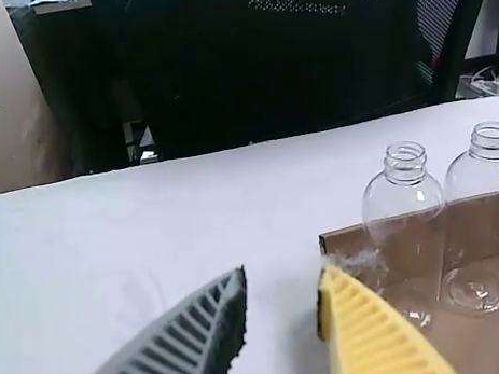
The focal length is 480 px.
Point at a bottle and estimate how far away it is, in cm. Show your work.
Position in the image: (403, 197)
Edge pixels: (366, 232), (442, 235)
Span in pixels = sqrt((442 - 366)**2 + (235 - 232)**2) = 76 px
Actual span ~ 4.0 cm
Distance from the camera = focal length * actual span / span in pixels = 480 * 4.0 / 76 = 25.3 cm
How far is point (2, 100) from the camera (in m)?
1.112
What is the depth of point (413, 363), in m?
0.094
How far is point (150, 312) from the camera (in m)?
0.317
